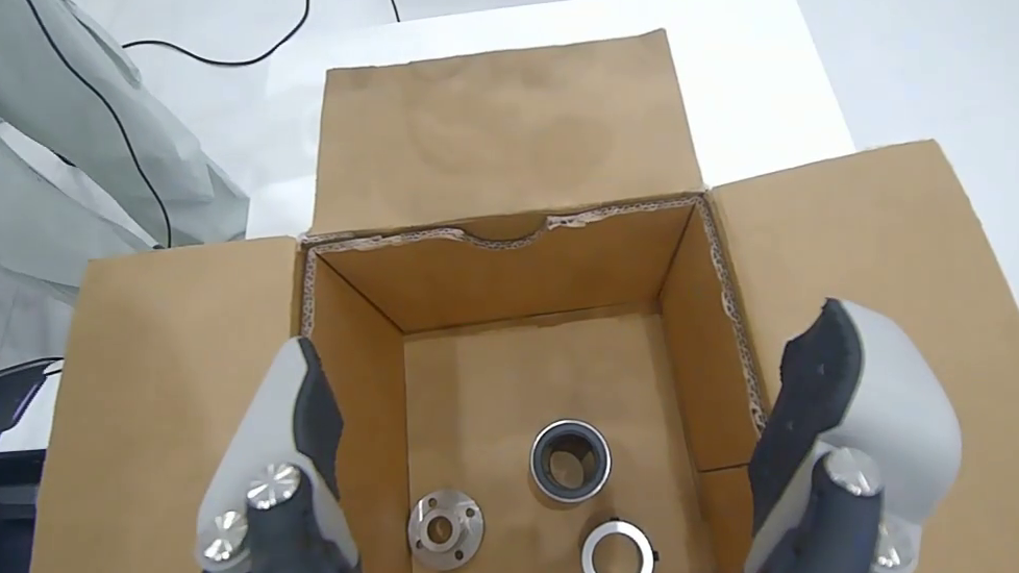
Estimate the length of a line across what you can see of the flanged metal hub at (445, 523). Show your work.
Physical span: about 5.7 cm
Edges: (445, 489), (445, 571)
Apparent span = 571 - 489 = 82 px
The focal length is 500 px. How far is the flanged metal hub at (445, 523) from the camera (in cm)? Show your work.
Depth = focal length * physical span / apparent span = 500 * 5.7 / 82 = 34.8 cm
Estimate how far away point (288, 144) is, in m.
0.505
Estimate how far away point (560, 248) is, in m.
0.316
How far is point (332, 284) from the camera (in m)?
0.299
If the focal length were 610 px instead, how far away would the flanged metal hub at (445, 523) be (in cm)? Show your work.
Depth = focal length * physical span / apparent span = 610 * 5.7 / 82 = 42.4 cm
